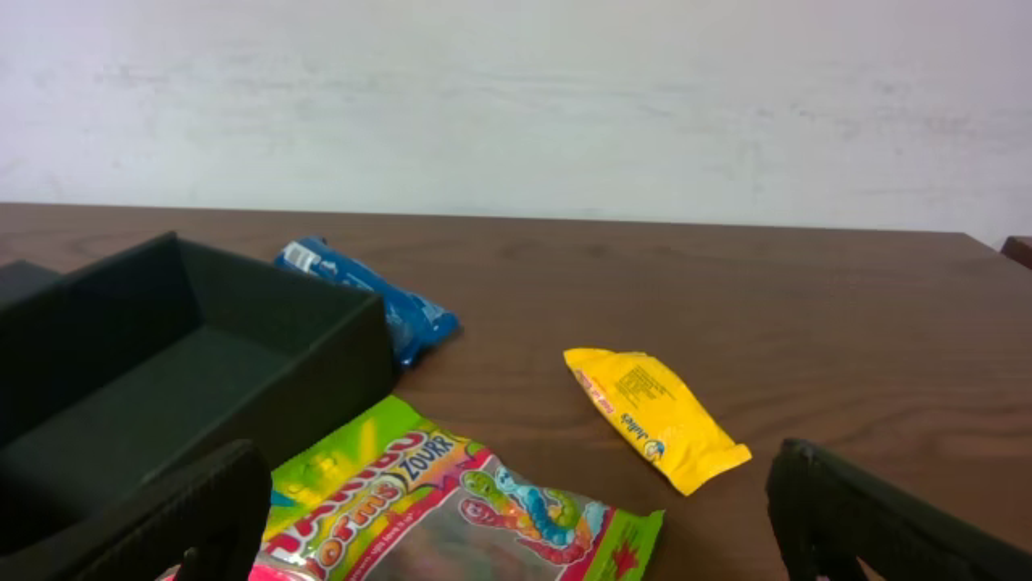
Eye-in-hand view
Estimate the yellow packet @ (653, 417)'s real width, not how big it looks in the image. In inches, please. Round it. 2 in
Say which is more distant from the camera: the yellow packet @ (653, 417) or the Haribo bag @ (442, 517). the yellow packet
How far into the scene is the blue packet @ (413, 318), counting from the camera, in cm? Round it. 38 cm
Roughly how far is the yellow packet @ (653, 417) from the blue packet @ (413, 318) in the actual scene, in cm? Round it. 18 cm
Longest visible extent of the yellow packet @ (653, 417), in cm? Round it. 12 cm
